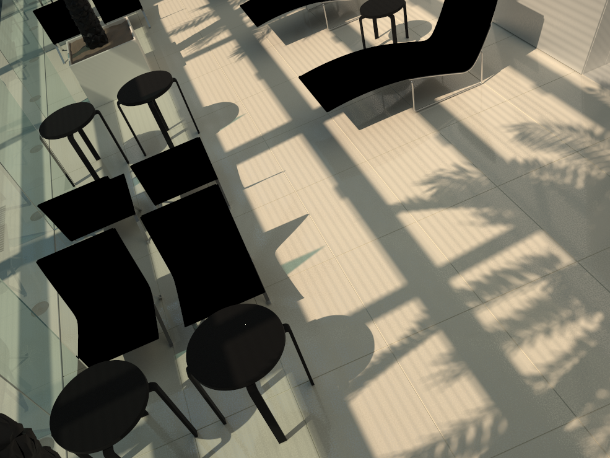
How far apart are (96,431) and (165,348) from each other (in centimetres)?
144

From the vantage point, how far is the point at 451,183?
17.5 feet

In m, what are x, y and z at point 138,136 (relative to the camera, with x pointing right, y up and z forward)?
(-2.21, 1.19, 7.53)

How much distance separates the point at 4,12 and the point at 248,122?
3556 millimetres

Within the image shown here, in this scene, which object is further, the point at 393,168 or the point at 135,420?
the point at 393,168

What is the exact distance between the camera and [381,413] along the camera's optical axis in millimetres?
3687

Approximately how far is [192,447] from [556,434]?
2.54 meters

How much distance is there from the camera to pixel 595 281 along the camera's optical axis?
411cm

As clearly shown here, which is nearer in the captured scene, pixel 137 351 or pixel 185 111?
pixel 137 351

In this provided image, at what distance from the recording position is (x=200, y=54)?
891 centimetres

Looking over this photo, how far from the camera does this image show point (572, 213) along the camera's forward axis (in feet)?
15.3

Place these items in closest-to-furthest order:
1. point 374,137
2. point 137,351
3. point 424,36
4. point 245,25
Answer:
point 137,351, point 374,137, point 424,36, point 245,25

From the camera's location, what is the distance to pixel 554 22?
20.9ft

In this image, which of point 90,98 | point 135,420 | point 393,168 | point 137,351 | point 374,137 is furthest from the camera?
point 90,98

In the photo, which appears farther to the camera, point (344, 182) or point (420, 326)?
point (344, 182)

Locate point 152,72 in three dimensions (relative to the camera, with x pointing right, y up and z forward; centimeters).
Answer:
(-181, 181, 689)

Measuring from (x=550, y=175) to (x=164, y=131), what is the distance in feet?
13.9

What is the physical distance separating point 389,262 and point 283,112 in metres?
3.02

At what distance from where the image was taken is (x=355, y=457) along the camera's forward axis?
348 cm

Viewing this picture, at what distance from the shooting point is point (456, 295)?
4.32 meters

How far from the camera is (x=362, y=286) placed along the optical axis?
463cm

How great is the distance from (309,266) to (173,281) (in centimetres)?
137

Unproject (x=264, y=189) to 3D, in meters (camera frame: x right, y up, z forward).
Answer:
(-0.43, 0.41, 5.99)
